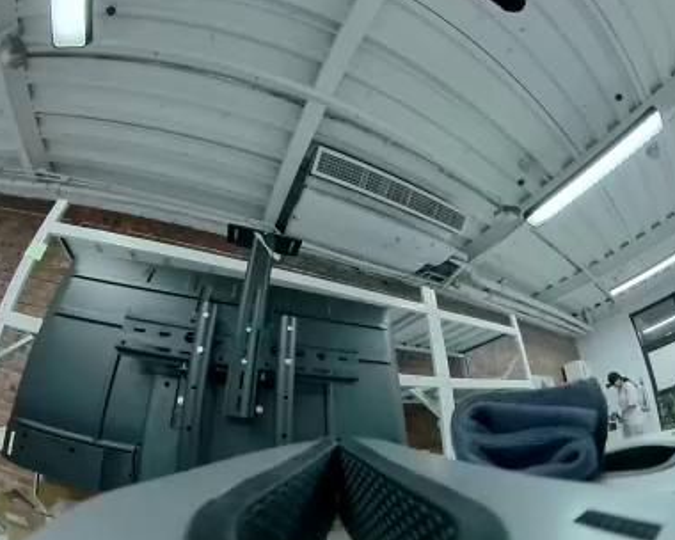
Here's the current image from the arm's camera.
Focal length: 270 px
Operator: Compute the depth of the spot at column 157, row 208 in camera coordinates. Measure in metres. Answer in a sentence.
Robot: The distance from the camera to the spot at column 157, row 208 is 1.7 metres.
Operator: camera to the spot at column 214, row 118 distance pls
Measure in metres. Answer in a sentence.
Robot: The picture puts the spot at column 214, row 118 at a depth of 1.6 metres.
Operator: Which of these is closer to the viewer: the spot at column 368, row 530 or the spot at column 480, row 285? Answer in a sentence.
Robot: Weighing the spot at column 368, row 530 against the spot at column 480, row 285 for camera distance, the nearer is the spot at column 368, row 530.
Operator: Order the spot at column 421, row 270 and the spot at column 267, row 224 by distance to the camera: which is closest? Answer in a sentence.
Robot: Depth-wise, of the spot at column 421, row 270 and the spot at column 267, row 224, the nearer is the spot at column 267, row 224.
